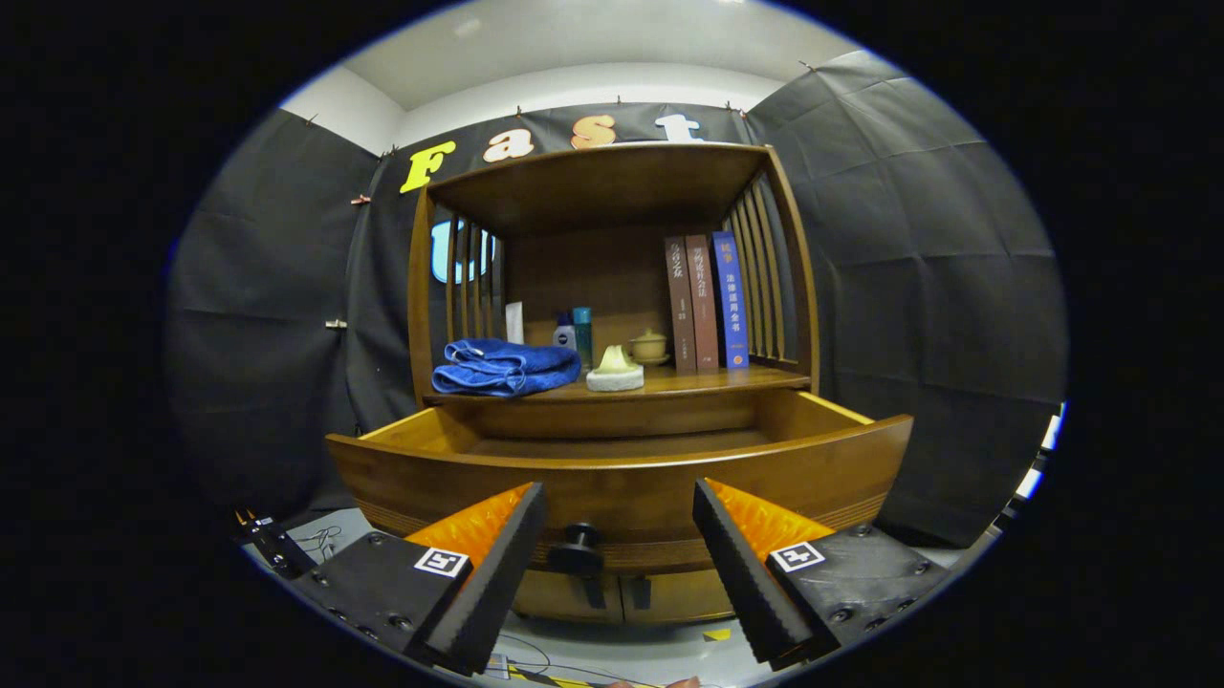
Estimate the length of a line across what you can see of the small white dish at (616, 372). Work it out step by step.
Real span ~ 6.4 cm
Edge pixels: (594, 368), (644, 368)
Apparent span = 644 - 594 = 50 px
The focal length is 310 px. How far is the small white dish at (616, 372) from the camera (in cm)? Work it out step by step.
Depth = focal length * real span / apparent span = 310 * 6.4 / 50 = 39.7 cm
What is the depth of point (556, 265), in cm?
70.7
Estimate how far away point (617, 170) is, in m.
0.406
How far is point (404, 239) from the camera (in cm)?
99.8
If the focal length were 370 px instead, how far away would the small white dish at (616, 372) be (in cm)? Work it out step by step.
Depth = focal length * real span / apparent span = 370 * 6.4 / 50 = 47.4 cm
